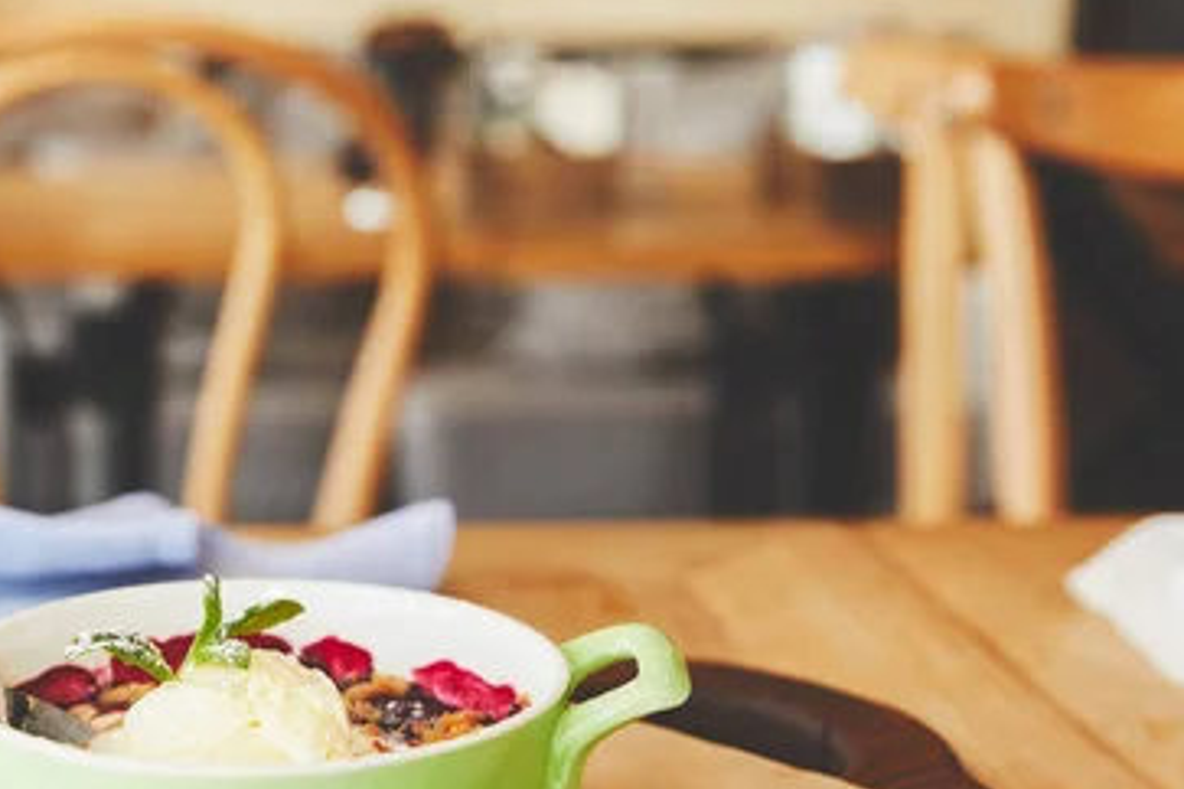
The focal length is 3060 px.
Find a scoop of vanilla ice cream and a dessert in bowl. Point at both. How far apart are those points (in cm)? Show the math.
Scoop of vanilla ice cream: pixel (239, 715), depth: about 66.1 cm
Dessert in bowl: pixel (259, 758), depth: about 65.4 cm
Gap across the image: about 1.0 cm
Depth gap = 66.1 - 65.4 = 0.7 cm
Straight-line distance = sqrt(gap across the image^2 + depth gap^2) = sqrt(1.0^2 + 0.7^2) = 1.2 cm
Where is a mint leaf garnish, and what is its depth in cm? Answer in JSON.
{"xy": [229, 634], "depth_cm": 71.3}
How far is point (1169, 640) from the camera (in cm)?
89.9
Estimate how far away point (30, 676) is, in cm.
73.1
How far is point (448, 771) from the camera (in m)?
0.635
